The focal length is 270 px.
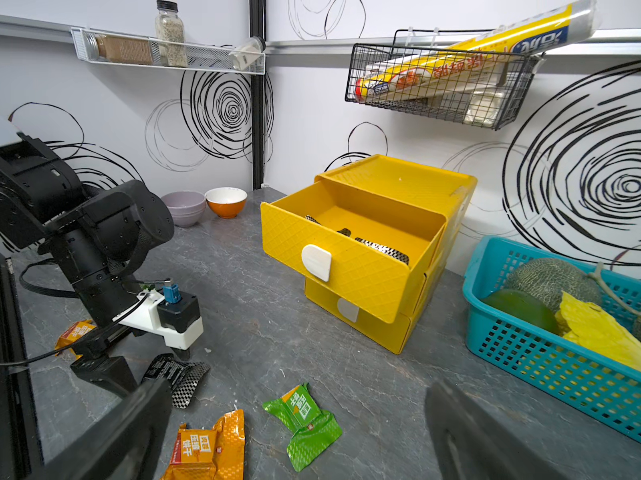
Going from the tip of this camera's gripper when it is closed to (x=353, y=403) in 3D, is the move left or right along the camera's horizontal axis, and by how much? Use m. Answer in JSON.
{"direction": "right", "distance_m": 0.050}

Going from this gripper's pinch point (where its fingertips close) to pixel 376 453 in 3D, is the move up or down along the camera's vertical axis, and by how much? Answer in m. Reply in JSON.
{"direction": "down", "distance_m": 0.175}

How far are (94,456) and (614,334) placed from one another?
0.53m

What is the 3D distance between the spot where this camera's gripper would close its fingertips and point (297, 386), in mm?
276

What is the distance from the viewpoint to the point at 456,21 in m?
0.54

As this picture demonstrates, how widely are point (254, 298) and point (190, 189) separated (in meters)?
0.52

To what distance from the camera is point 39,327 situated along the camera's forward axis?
14.79 inches

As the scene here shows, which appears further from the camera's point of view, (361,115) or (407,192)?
(361,115)

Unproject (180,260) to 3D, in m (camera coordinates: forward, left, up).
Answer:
(0.559, 0.307, -0.042)

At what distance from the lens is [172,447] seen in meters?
0.28

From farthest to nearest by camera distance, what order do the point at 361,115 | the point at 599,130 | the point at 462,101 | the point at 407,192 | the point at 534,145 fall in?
the point at 361,115
the point at 534,145
the point at 599,130
the point at 462,101
the point at 407,192

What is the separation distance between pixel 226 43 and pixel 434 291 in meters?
0.84

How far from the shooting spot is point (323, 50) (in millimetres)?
686

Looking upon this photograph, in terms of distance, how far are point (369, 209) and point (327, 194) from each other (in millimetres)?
71

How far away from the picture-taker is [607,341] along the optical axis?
369 millimetres

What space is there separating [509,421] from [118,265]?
0.51m

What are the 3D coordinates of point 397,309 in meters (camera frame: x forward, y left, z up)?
(0.261, -0.071, -0.061)

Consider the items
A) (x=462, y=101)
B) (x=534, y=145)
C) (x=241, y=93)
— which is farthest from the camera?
(x=241, y=93)

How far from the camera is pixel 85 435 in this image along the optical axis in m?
0.06

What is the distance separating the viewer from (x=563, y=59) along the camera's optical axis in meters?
0.48

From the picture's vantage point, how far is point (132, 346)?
0.37 meters

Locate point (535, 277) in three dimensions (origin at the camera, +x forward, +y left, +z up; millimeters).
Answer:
(468, -344, -56)

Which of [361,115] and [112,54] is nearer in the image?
[112,54]

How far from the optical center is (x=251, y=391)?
347 millimetres

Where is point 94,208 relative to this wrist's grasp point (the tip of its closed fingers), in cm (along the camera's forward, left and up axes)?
(15.1, 21.6, 8.0)

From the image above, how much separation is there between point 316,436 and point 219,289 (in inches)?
11.56

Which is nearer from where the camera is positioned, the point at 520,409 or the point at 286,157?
the point at 520,409
